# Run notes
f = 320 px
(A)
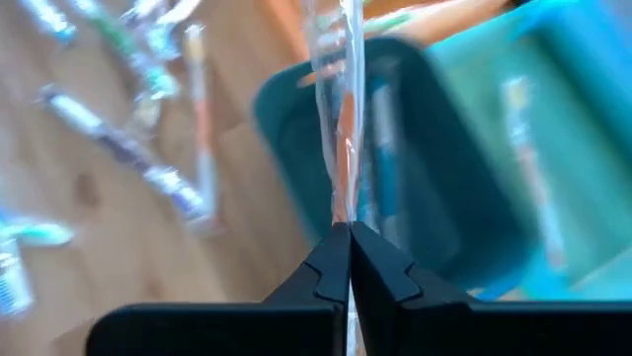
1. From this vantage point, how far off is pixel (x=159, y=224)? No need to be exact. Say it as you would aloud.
twenty-seven centimetres
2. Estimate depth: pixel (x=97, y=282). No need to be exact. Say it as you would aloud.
twenty-six centimetres
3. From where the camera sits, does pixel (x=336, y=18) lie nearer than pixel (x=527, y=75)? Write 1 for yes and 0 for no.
1
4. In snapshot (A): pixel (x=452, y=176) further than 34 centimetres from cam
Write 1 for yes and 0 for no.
0
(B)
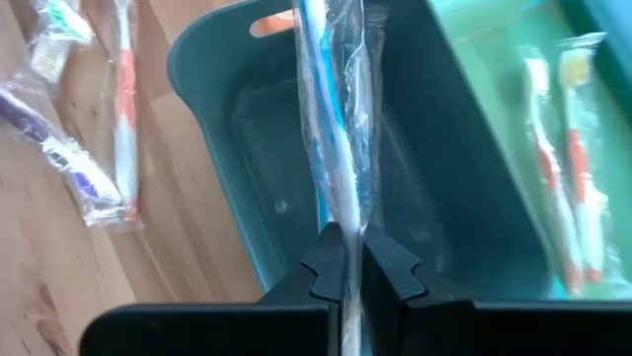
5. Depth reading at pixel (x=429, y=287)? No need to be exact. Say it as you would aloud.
six centimetres
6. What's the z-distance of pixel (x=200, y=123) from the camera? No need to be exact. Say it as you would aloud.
seventeen centimetres
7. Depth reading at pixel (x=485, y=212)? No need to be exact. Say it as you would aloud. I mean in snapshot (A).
twenty-five centimetres
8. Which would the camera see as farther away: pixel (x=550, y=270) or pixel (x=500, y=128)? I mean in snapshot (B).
pixel (x=500, y=128)
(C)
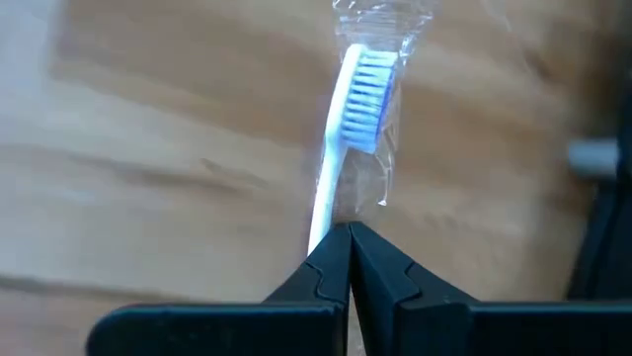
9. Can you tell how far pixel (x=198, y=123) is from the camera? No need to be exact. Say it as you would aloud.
nine centimetres
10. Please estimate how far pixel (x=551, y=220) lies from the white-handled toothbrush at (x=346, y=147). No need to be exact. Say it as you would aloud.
nine centimetres
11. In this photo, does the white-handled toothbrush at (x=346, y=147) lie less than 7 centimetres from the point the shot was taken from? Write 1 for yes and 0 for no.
0
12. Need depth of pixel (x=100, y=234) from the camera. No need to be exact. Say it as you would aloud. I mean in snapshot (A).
twenty-seven centimetres
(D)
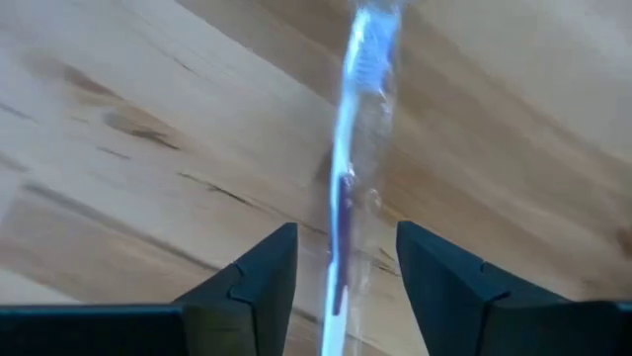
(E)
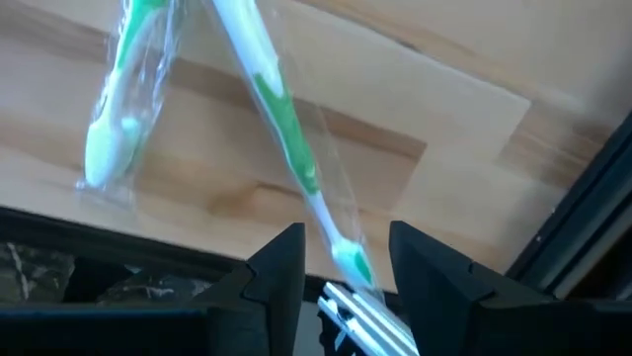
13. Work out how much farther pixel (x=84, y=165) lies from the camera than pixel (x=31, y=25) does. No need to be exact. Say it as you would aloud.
three centimetres
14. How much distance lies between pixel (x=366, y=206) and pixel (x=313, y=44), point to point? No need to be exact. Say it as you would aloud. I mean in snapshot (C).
five centimetres
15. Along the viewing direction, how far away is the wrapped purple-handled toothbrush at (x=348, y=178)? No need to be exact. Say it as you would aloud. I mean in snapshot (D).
fourteen centimetres
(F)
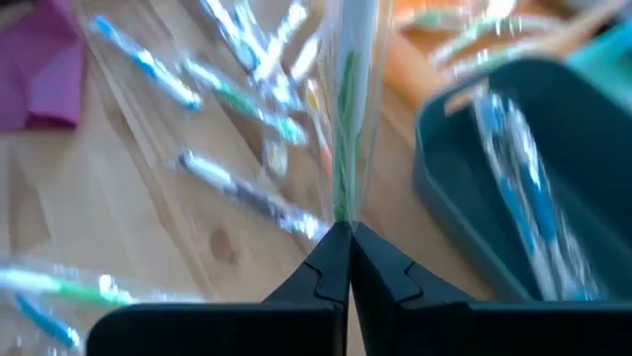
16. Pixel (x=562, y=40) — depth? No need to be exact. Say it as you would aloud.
thirty-one centimetres
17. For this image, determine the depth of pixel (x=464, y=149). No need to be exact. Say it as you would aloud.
thirty centimetres
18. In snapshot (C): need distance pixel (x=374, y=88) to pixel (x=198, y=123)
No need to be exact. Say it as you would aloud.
five centimetres
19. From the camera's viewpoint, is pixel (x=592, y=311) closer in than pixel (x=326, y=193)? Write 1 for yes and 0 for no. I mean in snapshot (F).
1
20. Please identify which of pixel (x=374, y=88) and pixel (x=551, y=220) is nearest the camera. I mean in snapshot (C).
pixel (x=374, y=88)
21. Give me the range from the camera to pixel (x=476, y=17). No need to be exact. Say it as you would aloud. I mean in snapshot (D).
fourteen centimetres
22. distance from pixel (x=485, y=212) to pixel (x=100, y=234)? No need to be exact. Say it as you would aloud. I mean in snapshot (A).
thirty-two centimetres
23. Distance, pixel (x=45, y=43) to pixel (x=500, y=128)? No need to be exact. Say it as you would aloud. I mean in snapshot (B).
thirty-three centimetres
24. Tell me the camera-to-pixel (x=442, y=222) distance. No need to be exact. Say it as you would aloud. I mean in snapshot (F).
twenty-six centimetres
